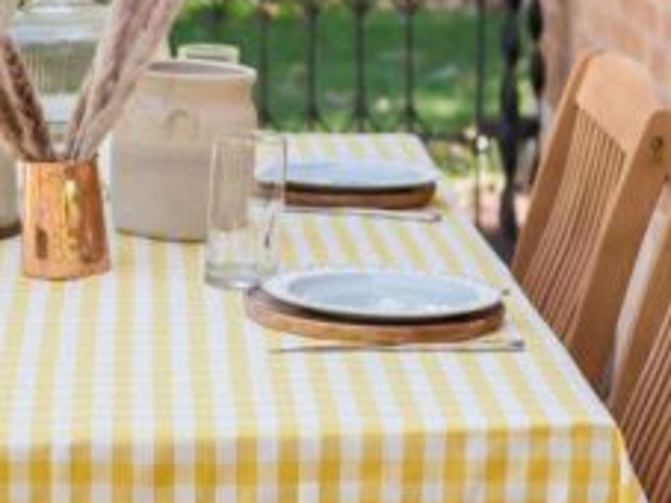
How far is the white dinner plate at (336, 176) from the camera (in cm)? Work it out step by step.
Edges: (255, 169), (438, 178)
Real size ≈ 25.7 cm
Apparent size = √((438 - 255)² + (178 - 169)²) = 183 px
Focal length ≈ 2720 px
Distance from the camera = focal length · real size / apparent size = 2720 · 25.7 / 183 = 382.0 cm
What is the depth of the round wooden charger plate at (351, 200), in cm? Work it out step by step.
Edges: (284, 199), (435, 199)
Real size ≈ 20.9 cm
Apparent size = 435 - 284 = 151 px
Distance from the camera = focal length · real size / apparent size = 2720 · 20.9 / 151 = 376.5 cm
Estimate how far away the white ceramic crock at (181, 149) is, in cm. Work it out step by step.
Edges: (218, 61), (134, 237)
Real size ≈ 24.9 cm
Apparent size = √((218 - 134)² + (237 - 61)²) = 195 px
Distance from the camera = focal length · real size / apparent size = 2720 · 24.9 / 195 = 347.3 cm
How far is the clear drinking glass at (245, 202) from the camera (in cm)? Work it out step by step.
Edges: (253, 136), (242, 291)
Real size ≈ 18.4 cm
Apparent size = √((253 - 242)² + (291 - 136)²) = 155 px
Distance from the camera = focal length · real size / apparent size = 2720 · 18.4 / 155 = 322.9 cm
